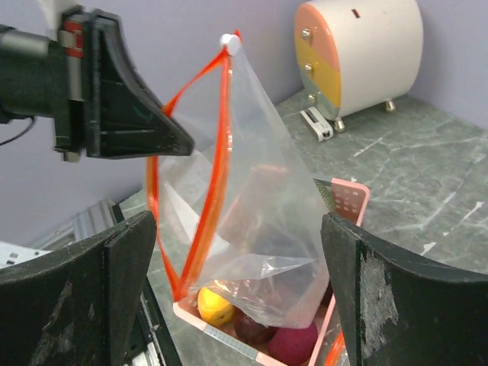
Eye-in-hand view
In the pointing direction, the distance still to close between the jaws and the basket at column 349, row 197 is 22 centimetres.
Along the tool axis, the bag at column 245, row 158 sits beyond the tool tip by 8 centimetres.
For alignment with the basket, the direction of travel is right.
